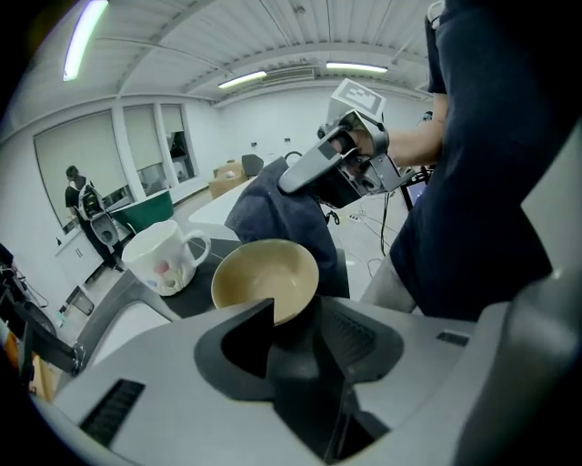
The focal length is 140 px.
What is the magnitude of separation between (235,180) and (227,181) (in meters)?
0.151

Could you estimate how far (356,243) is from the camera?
1.701 m

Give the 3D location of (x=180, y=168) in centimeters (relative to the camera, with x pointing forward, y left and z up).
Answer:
(300.4, 317.3, 176.9)

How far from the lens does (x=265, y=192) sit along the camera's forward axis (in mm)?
154

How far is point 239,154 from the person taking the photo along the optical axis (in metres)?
4.145

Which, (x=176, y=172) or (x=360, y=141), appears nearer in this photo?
(x=360, y=141)

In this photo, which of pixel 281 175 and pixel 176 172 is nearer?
pixel 281 175

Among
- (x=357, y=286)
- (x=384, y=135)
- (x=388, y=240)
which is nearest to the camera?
(x=384, y=135)

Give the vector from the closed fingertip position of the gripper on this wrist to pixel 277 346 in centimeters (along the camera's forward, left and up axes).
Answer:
(1.8, 2.6, -7.6)

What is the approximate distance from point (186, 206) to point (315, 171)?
3.876 meters

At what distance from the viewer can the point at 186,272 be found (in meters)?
0.186

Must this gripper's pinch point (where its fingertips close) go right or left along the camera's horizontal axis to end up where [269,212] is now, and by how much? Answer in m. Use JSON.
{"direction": "left", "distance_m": 0.037}

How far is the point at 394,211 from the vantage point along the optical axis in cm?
236.6

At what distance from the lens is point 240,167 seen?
9.493ft

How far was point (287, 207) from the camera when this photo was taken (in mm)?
162

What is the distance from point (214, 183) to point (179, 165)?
1798 millimetres

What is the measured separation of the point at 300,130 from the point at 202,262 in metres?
4.342

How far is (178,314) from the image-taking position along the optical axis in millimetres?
146

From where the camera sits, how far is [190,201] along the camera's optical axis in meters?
3.094

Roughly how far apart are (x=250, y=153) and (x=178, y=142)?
86.74 inches

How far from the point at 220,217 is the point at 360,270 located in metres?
1.393

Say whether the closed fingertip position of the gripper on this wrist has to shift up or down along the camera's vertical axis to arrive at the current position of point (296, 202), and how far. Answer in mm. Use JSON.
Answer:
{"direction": "up", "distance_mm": 89}

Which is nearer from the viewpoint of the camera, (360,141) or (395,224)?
(360,141)

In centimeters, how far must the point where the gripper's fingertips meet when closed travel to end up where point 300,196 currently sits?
11.1

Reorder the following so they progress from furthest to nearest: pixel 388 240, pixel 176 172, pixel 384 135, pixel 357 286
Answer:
pixel 176 172, pixel 388 240, pixel 357 286, pixel 384 135

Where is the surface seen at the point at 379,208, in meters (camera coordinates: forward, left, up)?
(2.392, -1.664, 0.445)

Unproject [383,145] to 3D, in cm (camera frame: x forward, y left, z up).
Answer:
(12.3, -10.0, 9.7)
